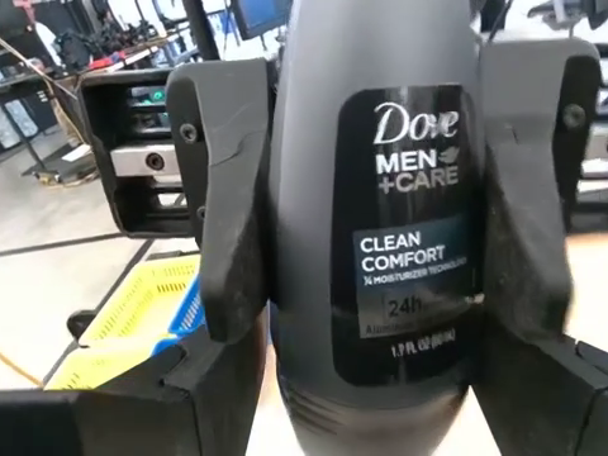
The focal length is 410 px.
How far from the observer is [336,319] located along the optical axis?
7.7 centimetres

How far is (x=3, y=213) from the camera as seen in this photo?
3646 millimetres

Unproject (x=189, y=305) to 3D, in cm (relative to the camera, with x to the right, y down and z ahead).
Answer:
(-13.6, 9.3, 49.2)

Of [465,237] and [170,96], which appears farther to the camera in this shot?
[170,96]

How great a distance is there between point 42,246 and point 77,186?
101.6cm

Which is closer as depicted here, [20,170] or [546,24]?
[546,24]

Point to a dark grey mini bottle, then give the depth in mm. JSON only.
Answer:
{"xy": [399, 217], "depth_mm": 71}

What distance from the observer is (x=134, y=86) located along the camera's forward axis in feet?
0.433

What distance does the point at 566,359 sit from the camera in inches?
2.59

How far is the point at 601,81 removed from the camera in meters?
0.097

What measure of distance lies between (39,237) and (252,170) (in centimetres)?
352.2

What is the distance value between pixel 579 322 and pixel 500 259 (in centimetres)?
41.6

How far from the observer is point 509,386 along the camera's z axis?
7.8 cm

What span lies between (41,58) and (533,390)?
4609 mm

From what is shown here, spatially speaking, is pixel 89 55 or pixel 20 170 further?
pixel 20 170

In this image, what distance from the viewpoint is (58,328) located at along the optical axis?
205.5cm

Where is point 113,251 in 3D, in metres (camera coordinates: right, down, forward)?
(-1.184, 0.147, 2.591)

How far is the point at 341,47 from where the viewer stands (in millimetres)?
69
